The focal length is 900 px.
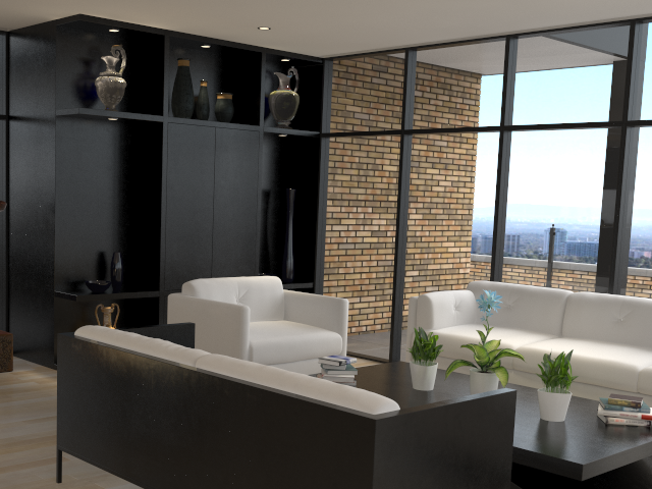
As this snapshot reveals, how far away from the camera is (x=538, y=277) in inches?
277

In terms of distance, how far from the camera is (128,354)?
3826mm

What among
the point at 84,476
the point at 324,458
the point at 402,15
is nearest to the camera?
the point at 324,458

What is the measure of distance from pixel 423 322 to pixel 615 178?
169cm

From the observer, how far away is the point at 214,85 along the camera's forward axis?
8.05 metres

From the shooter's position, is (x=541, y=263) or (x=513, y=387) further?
(x=541, y=263)

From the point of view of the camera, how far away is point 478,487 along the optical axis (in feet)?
10.8

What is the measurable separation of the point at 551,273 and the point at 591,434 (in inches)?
105

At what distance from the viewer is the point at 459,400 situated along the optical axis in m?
3.19

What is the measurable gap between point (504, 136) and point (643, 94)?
1.09m

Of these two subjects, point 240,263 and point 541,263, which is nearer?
point 541,263

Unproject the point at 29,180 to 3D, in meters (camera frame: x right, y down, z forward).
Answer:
(-2.43, -0.52, 7.26)

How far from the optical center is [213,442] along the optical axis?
343cm

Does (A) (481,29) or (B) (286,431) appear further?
(A) (481,29)

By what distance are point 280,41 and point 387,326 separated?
264cm

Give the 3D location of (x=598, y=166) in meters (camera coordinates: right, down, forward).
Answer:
(1.95, -0.55, 6.70)

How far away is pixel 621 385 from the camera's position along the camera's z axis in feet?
18.1

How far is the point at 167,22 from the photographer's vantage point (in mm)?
6959

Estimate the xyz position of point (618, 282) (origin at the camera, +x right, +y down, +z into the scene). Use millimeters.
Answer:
(2078, 280, 6584)

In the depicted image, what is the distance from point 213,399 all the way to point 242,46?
4.96 metres

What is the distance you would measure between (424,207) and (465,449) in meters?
4.70

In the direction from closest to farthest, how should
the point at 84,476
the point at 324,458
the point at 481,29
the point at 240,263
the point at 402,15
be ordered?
the point at 324,458, the point at 84,476, the point at 402,15, the point at 481,29, the point at 240,263

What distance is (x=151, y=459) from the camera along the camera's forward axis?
3721 mm
